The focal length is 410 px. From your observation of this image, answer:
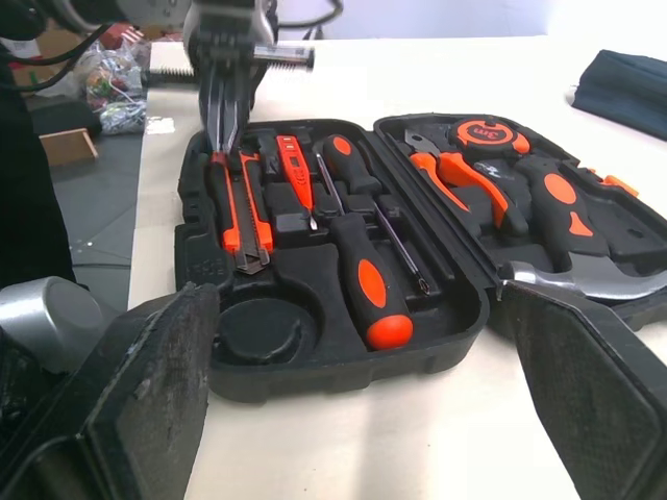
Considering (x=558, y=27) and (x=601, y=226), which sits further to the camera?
(x=558, y=27)

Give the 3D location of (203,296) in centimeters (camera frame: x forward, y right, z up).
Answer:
(9.1, -2.9, -1.0)

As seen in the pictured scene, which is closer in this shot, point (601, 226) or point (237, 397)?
point (237, 397)

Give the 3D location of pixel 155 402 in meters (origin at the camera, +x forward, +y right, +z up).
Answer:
(0.062, -0.027, -0.023)

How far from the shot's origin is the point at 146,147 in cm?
34.8

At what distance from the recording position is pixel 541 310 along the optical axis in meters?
0.082

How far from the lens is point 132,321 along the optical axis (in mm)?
70

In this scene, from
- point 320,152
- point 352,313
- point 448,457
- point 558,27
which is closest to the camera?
point 448,457

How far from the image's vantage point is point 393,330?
0.600ft

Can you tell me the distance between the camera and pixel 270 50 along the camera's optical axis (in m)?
0.276

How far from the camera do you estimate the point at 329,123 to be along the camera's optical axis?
351mm

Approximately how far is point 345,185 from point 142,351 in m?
0.234

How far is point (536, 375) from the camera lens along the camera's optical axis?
3.36 inches

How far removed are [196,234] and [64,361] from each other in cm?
20.9

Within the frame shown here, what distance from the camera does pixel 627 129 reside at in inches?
18.37

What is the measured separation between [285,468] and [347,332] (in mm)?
60

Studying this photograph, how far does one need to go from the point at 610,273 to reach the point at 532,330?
0.169 m

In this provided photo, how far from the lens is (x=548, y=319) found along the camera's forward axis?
79 millimetres

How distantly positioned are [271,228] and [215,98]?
4.29 inches

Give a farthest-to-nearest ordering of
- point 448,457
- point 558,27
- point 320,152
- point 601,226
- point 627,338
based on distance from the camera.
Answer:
point 558,27 → point 320,152 → point 601,226 → point 448,457 → point 627,338

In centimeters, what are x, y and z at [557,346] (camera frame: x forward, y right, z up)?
(7.6, 4.2, -1.8)

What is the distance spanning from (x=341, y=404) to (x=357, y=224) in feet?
0.355

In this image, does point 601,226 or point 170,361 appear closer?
point 170,361
